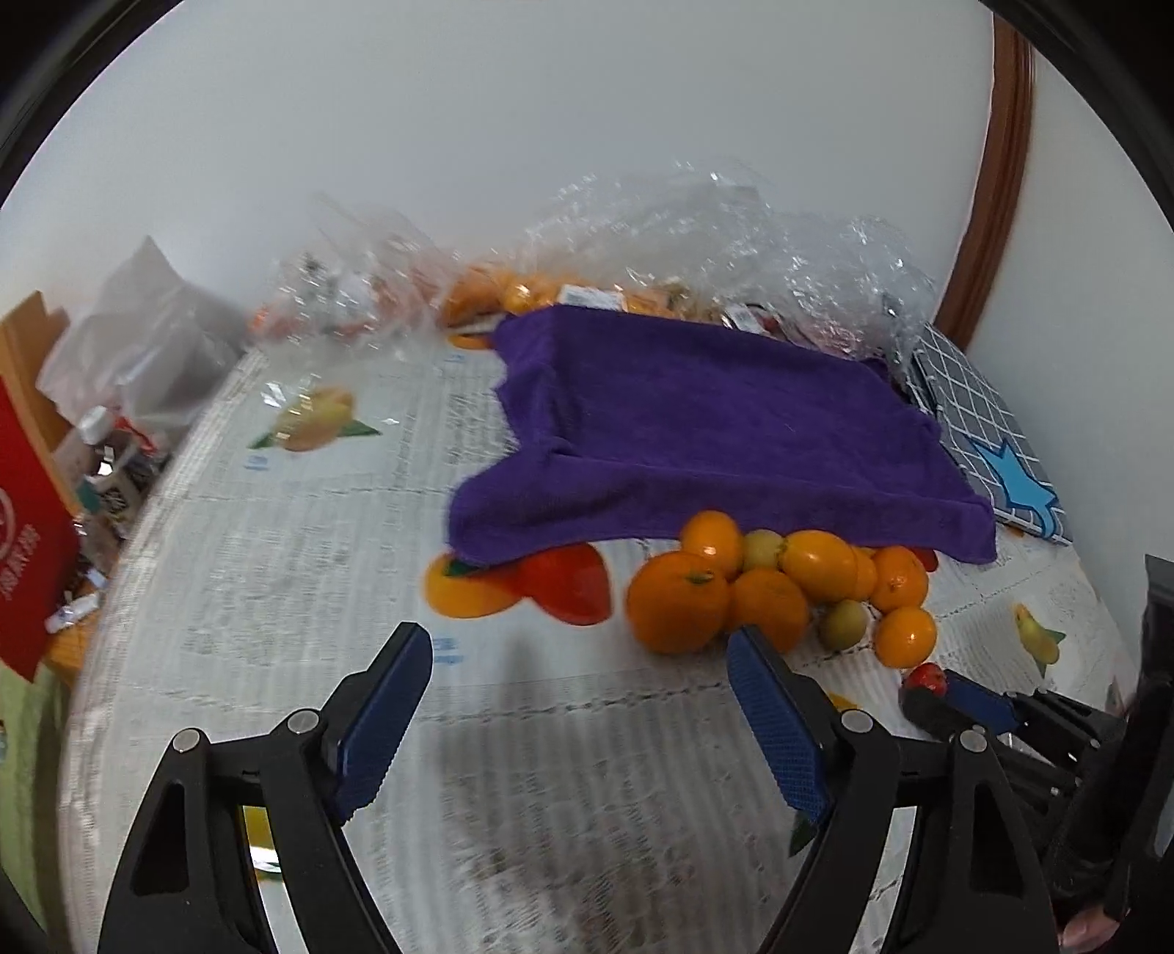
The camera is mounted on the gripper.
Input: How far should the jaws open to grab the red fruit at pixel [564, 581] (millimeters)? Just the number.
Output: 38
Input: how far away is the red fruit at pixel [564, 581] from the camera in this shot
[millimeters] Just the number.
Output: 199
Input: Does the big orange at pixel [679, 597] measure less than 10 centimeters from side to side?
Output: Yes.
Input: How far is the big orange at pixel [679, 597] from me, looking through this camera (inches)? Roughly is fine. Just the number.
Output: 6
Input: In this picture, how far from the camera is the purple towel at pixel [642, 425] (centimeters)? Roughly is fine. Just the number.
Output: 29
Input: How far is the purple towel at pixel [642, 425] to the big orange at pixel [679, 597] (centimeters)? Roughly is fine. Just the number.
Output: 15
